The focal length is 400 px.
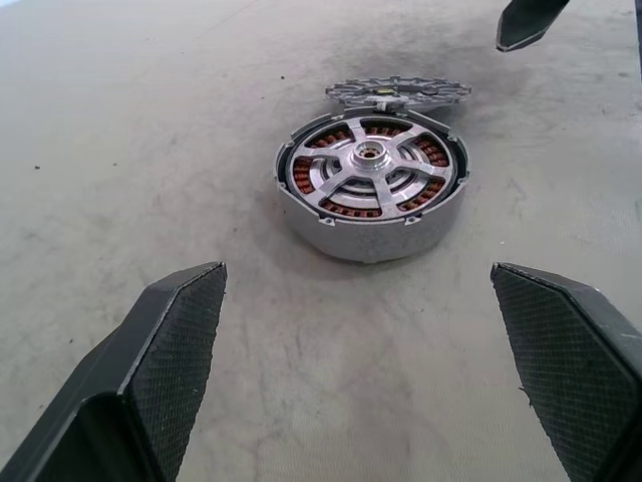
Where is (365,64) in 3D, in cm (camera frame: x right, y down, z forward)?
(3.8, -14.4, 31.2)

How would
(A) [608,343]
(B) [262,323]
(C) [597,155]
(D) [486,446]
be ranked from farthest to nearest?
1. (C) [597,155]
2. (B) [262,323]
3. (D) [486,446]
4. (A) [608,343]

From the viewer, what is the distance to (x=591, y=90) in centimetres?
25.5

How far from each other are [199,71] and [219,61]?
0.85 inches

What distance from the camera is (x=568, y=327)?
0.234 feet

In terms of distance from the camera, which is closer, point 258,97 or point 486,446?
point 486,446

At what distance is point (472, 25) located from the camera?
0.337 metres

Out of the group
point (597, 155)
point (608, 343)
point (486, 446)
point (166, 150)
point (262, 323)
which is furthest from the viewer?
point (166, 150)

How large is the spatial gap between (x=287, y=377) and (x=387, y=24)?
1.120ft

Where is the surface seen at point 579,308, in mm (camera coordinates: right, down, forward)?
(47, 11, 70)

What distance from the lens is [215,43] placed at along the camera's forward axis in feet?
1.249

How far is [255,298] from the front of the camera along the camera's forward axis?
171 millimetres

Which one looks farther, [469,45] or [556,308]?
[469,45]

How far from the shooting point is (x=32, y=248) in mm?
211

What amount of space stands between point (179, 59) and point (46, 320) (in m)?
0.277

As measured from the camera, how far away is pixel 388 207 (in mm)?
170

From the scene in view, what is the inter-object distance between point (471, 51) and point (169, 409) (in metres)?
0.331

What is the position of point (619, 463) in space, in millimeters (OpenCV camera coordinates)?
(46, 33, 60)

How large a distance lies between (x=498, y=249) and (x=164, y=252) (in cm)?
15.8

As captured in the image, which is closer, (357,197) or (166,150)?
(357,197)

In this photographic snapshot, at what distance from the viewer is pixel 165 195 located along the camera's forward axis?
0.745 ft

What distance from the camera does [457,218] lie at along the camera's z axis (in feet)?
0.629

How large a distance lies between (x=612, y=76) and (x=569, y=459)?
29.0 cm
